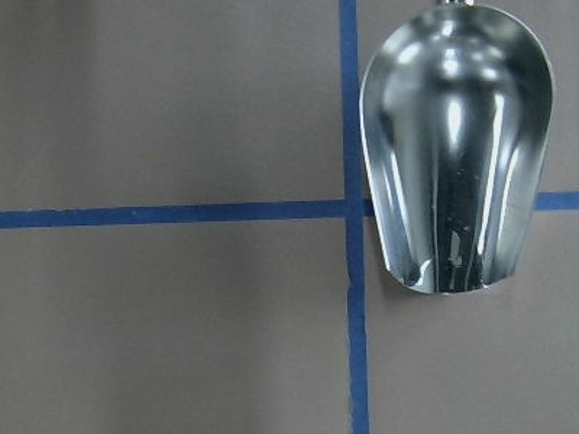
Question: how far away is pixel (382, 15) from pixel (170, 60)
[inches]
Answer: Roughly 5.0in.

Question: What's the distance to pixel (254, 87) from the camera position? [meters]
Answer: 0.394m from the camera.

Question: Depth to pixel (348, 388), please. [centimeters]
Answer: Looks like 37.1cm.

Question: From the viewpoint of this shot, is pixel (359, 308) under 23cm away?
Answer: no

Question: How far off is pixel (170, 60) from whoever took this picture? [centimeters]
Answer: That's 39.9cm.

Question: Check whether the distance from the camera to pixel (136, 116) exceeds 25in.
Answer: no

